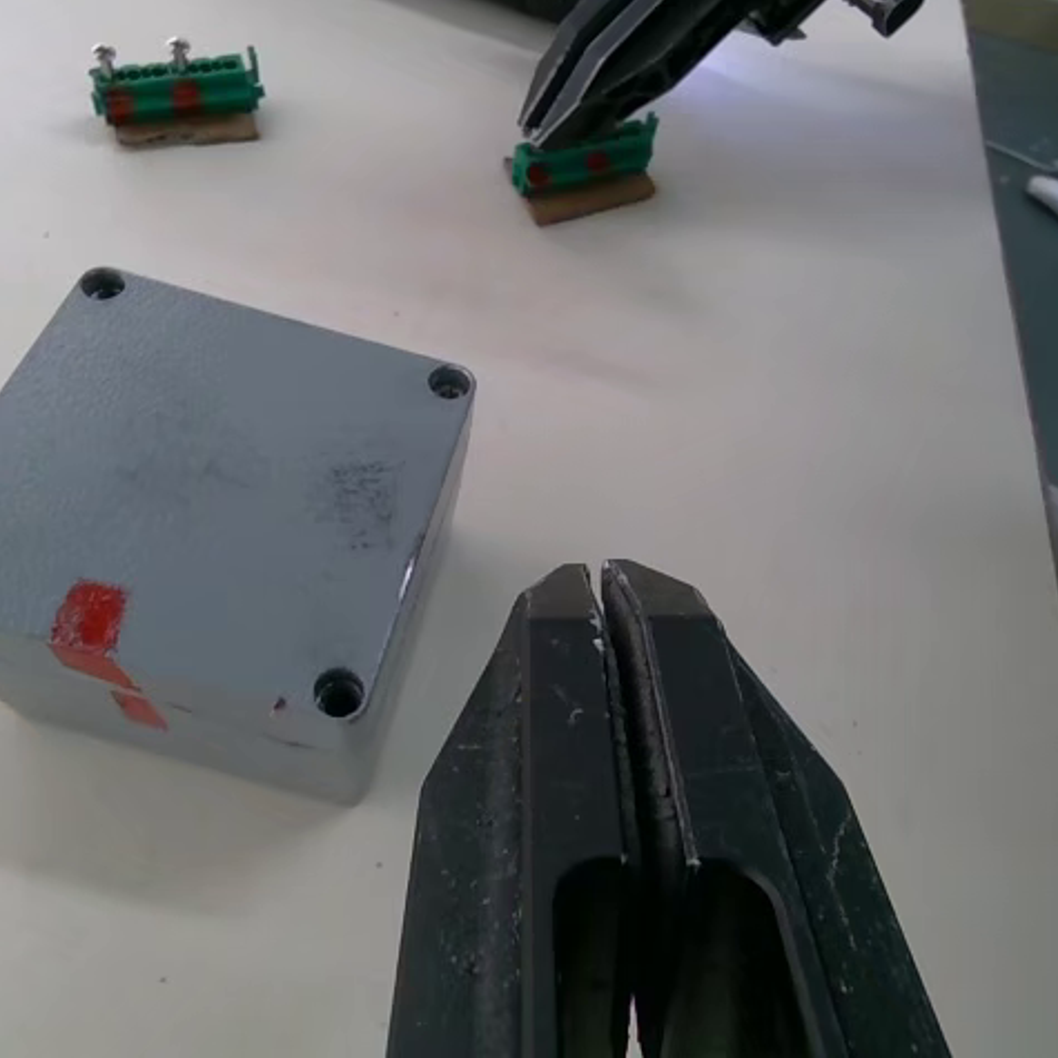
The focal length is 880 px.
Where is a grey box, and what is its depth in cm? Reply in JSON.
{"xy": [168, 551], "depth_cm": 13.6}
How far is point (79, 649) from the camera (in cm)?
12.7
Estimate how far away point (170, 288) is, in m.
0.16
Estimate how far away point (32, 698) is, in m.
0.16
